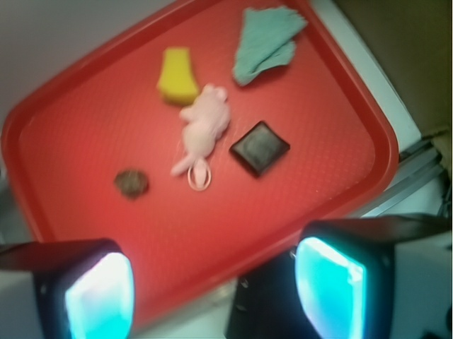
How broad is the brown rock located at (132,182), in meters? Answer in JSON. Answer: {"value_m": 0.032}
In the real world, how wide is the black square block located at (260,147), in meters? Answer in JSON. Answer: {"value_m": 0.046}
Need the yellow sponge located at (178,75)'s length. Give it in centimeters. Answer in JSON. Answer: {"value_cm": 6.1}
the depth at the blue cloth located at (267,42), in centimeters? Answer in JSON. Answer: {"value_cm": 25.0}
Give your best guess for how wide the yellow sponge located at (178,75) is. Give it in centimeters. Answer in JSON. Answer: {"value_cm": 3.7}
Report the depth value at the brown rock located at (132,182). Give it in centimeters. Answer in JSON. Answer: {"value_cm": 24.3}
